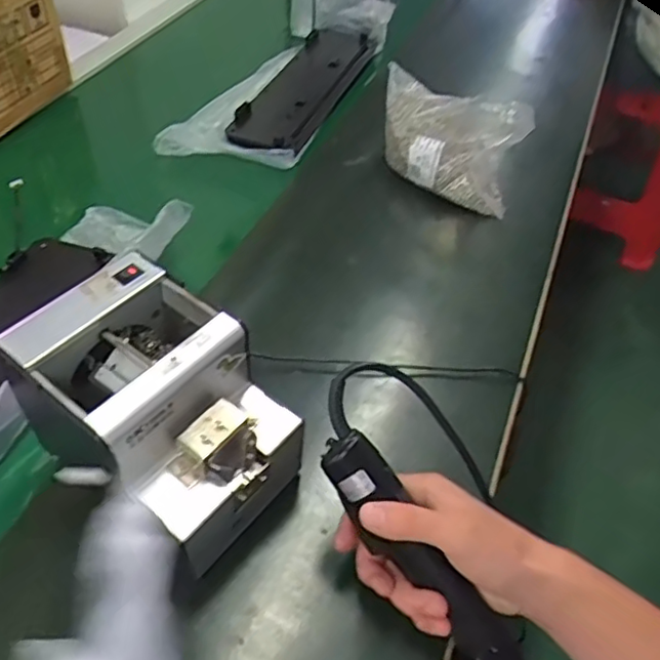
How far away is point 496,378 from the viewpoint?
0.611 metres

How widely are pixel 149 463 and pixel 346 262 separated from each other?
1.149ft

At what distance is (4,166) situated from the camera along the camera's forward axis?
0.887 m

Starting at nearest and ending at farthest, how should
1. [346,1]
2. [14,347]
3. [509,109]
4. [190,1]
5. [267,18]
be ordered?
1. [14,347]
2. [509,109]
3. [346,1]
4. [190,1]
5. [267,18]

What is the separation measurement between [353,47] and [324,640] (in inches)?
35.13

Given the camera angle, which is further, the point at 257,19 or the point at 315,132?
the point at 257,19

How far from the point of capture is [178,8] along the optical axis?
46.69 inches

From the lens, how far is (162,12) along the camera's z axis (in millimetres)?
1117

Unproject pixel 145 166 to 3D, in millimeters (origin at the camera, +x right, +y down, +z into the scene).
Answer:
(-321, -284, 1114)

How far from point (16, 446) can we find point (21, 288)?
0.172m

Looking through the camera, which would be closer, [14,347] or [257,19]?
[14,347]

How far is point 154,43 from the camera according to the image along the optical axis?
6.840ft

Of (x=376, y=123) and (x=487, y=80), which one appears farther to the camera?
(x=487, y=80)

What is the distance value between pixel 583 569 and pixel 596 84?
2.763 ft

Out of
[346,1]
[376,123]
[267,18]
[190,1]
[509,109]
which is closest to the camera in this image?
[509,109]

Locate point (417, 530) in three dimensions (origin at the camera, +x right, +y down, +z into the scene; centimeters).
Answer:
(5.7, 13.0, 41.6)

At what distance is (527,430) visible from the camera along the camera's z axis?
65.79 inches

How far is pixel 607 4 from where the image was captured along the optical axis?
45.91 inches

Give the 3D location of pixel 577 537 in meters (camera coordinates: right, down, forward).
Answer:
(0.679, 0.570, 1.761)

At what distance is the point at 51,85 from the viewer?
2.948 feet

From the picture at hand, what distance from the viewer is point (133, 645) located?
259mm

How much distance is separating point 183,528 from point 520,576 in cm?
22.2

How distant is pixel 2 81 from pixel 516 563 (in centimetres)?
81.9
